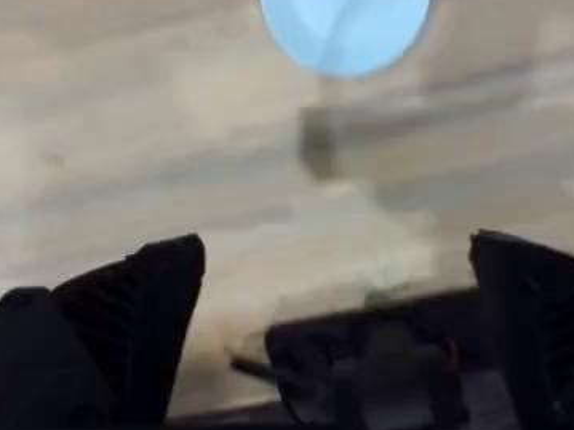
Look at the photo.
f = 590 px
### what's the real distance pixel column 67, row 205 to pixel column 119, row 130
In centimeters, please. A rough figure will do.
I'd say 7 centimeters.

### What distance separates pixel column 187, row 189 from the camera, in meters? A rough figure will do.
It's roughly 0.45 meters from the lens.

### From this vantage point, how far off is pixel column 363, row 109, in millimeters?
About 416 millimeters.

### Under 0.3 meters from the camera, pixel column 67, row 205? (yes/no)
No

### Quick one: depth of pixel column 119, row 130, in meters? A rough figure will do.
0.44 meters.

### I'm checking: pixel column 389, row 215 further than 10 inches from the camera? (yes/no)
Yes

